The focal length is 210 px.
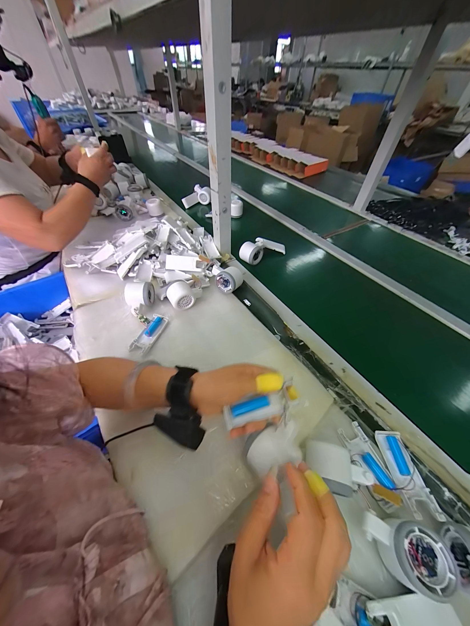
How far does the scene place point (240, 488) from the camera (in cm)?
29.0

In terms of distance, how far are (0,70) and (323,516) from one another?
1.64m

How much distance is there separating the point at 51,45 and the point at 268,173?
6.735 ft

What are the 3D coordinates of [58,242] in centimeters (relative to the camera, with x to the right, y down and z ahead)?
(-57.1, -22.6, 67.5)

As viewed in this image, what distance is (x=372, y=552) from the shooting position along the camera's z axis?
26.7 cm

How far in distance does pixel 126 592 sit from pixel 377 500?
31.3 cm

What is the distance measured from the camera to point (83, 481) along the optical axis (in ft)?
0.72

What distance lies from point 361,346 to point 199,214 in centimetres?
89.2

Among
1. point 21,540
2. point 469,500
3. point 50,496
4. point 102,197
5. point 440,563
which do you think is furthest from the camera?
point 102,197

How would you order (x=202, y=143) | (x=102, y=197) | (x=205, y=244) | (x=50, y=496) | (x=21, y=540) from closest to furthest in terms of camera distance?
1. (x=21, y=540)
2. (x=50, y=496)
3. (x=205, y=244)
4. (x=102, y=197)
5. (x=202, y=143)

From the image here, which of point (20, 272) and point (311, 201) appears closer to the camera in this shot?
point (20, 272)

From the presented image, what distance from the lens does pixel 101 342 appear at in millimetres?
447

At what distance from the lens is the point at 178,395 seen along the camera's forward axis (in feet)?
0.89

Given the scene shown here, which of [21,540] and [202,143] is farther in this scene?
[202,143]

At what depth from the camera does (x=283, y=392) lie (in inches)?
10.43

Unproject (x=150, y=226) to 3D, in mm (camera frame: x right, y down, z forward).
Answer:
(-263, -271, 654)

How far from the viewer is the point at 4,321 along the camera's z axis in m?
0.64

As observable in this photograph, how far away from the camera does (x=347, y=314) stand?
0.82 metres

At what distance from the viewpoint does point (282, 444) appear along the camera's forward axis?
0.26 meters

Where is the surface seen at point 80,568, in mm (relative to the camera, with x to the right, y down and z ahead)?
(-131, 217, 178)

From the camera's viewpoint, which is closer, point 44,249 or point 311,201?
point 44,249

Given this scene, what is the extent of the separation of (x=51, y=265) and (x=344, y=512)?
3.147ft

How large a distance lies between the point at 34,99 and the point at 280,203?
122.5 centimetres
